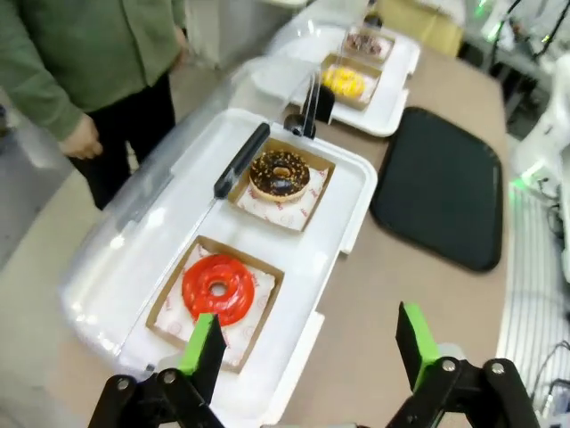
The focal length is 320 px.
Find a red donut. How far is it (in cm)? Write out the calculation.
Location: (216, 269)
Edge pixels: (182, 282), (253, 296)
Apparent span = sqrt((253 - 182)^2 + (296 - 282)^2) = 72 px
True span: about 9.0 cm
Distance from the camera = focal length * true span / apparent span = 320 * 9.0 / 72 = 40.0 cm
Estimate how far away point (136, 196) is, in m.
0.301
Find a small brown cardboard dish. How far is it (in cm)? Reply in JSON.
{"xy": [210, 245], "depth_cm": 42.5}
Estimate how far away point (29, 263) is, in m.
1.197
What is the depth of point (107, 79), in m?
0.563
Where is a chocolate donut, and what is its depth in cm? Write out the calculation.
Location: (280, 176)
Edge pixels: (249, 175), (309, 175)
Apparent span = 309 - 249 = 60 px
True span: about 9.1 cm
Distance from the camera = focal length * true span / apparent span = 320 * 9.1 / 60 = 48.5 cm
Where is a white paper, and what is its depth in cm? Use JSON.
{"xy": [175, 321], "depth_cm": 38.7}
